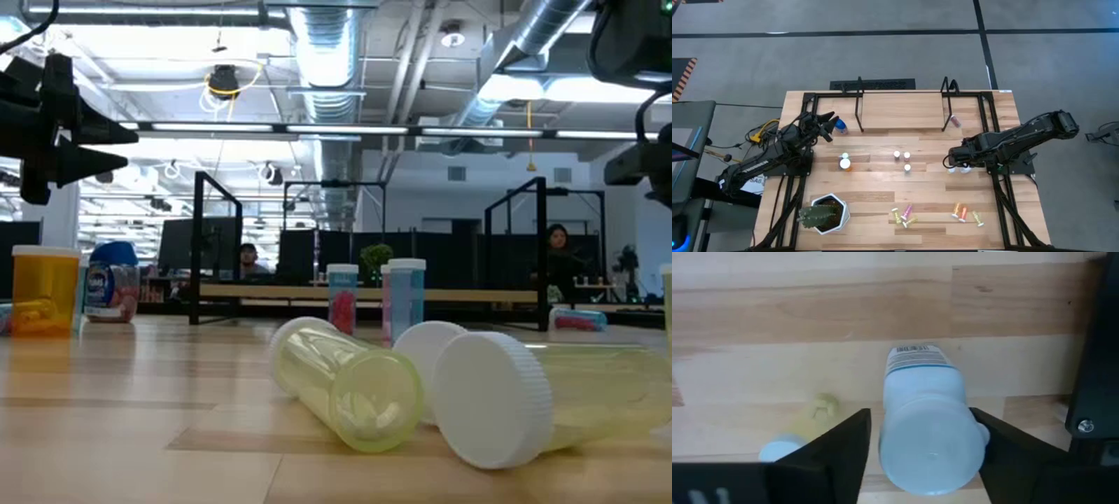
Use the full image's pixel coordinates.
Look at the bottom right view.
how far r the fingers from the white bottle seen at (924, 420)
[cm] ~3.8 centimetres
